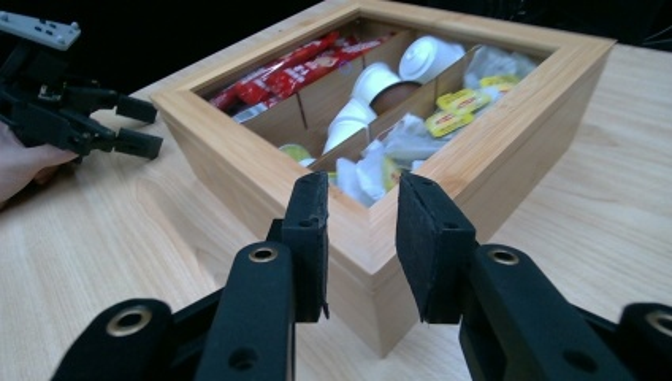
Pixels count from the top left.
Need the camera-distance difference: the point at (100, 164) minus the point at (176, 243). I need it in millimeters. Answer in a sentence.
Relative to the camera, the point at (100, 164) is deeper than the point at (176, 243) by 97 millimeters.
Measure how far the box at (507, 150) and the point at (390, 207) are from each other. I need it in millimeters. Answer in a sentence.
The box at (507, 150) and the point at (390, 207) sit about 68 millimeters from each other.
Camera distance of the point at (187, 119)? I need it in millimeters. Answer in a sentence.
Along the camera's viewing axis, the point at (187, 119) is 223 millimeters out.
Report the depth value at the box at (507, 150). I need it in millimeters. Answer in a sentence.
The distance between the lens and the box at (507, 150) is 165 millimeters.
what is distance of the point at (390, 207) to the camera
I need it in millimeters. Answer in a sentence.
The photo places the point at (390, 207) at a depth of 147 millimeters.
